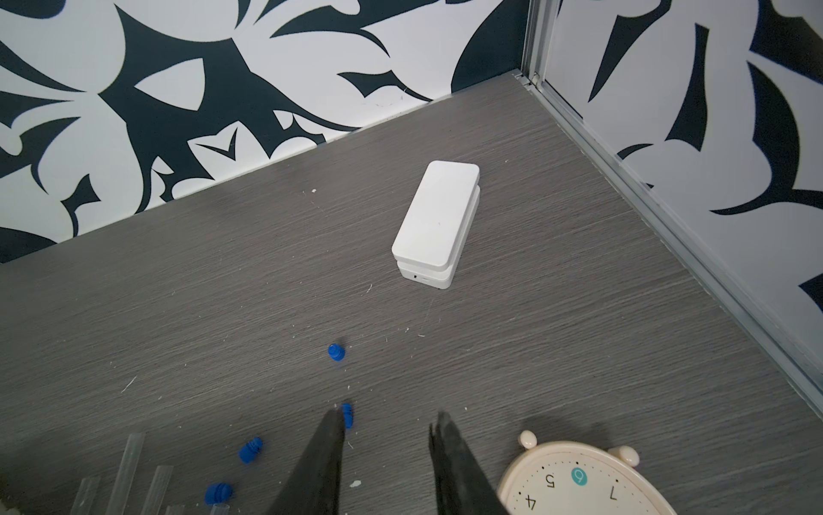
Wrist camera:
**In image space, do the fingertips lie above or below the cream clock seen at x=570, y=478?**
above

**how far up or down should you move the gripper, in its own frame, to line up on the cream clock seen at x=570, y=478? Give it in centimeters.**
down: 14.6 cm

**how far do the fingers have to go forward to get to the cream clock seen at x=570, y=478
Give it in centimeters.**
6.4 cm

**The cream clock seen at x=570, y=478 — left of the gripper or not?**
no

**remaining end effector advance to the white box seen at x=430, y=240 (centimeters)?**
23.6 cm

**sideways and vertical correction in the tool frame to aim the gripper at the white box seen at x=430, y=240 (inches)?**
right: 1.3 in, down: 1.5 in

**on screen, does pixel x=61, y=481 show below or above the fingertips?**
below

